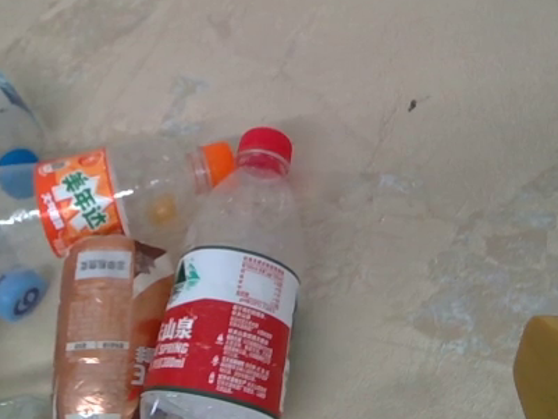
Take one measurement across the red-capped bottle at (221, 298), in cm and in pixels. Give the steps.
Physical span ≈ 5.6 cm
Edge pixels: (173, 291), (294, 309)
Span in pixels = √((294 − 173)² + (309 − 291)²) = 122 px
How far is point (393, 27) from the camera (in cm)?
37.9
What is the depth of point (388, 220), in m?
0.304
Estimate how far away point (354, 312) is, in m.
0.282
